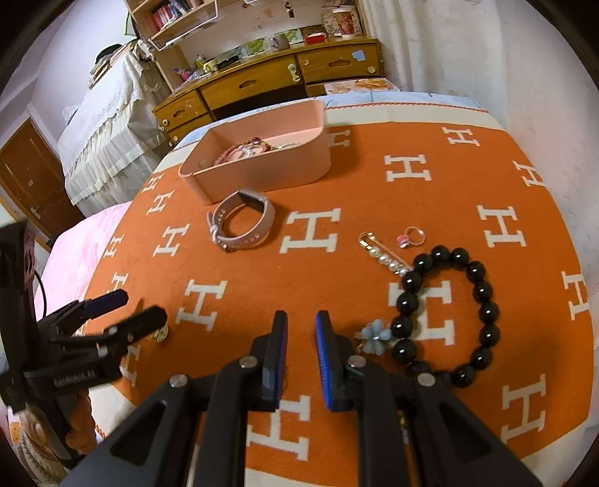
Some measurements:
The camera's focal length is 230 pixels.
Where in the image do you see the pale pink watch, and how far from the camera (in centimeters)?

[242, 225], 21.9 centimeters

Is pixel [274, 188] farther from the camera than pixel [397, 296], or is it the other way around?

pixel [274, 188]

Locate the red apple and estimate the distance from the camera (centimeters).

no red apple in this image

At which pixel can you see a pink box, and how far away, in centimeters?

[262, 172], 21.4 centimeters

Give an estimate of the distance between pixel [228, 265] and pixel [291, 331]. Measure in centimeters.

8.6 centimeters

